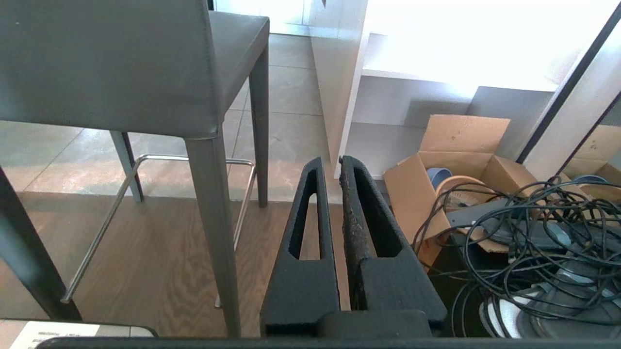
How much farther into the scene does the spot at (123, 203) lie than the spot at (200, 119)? 59.5 cm
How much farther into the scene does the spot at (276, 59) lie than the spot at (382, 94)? 72.0 cm
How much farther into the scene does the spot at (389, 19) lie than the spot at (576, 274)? 46.6 cm
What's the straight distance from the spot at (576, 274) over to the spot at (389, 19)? 82.2 cm
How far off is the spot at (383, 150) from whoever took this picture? 111.3 cm
